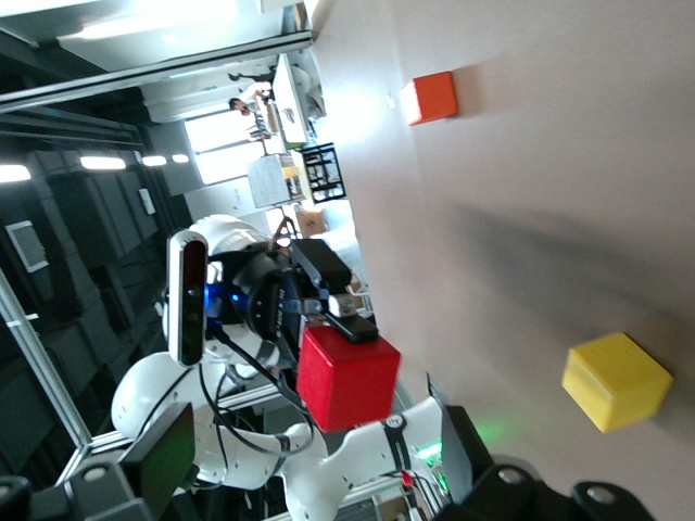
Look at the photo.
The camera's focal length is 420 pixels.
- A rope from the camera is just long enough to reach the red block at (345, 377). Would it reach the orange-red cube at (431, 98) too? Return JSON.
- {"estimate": "no"}
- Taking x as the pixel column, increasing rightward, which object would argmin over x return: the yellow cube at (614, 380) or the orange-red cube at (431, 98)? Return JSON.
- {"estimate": "the orange-red cube"}
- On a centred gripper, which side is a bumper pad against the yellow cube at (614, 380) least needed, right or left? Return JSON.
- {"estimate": "left"}
